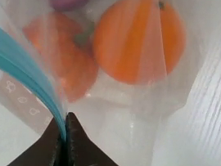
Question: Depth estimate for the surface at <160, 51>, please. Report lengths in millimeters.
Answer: 305mm

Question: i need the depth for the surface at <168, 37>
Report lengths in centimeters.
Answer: 30.3cm

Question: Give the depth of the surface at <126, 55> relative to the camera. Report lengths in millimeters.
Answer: 306mm

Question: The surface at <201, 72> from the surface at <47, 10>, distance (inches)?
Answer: 6.4in

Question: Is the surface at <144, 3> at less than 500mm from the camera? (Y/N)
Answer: Y

